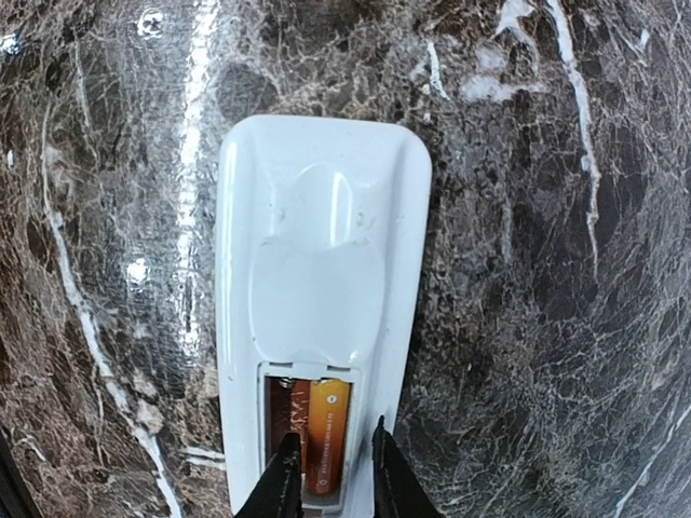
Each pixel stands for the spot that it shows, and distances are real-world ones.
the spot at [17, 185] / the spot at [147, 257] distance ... 2 in
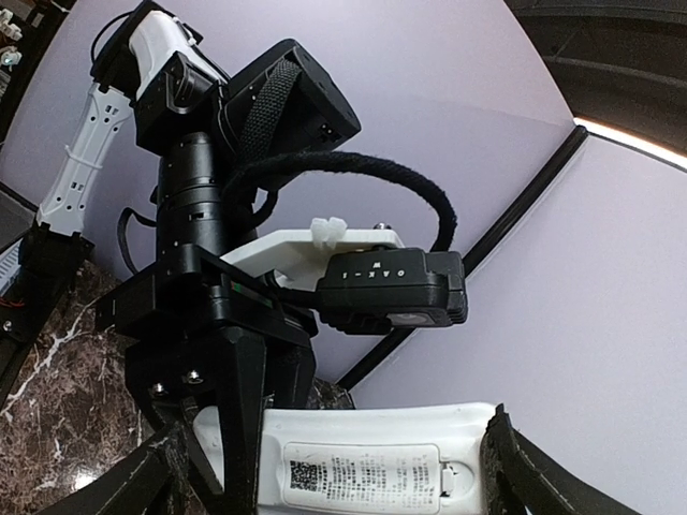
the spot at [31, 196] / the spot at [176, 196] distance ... 26 in
